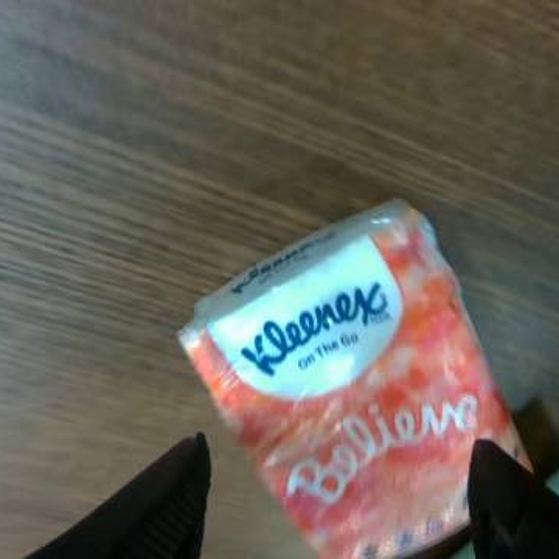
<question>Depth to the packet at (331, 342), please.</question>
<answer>10 cm</answer>
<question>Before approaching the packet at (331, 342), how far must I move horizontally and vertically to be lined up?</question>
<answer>0 cm to the left; 2 cm up</answer>
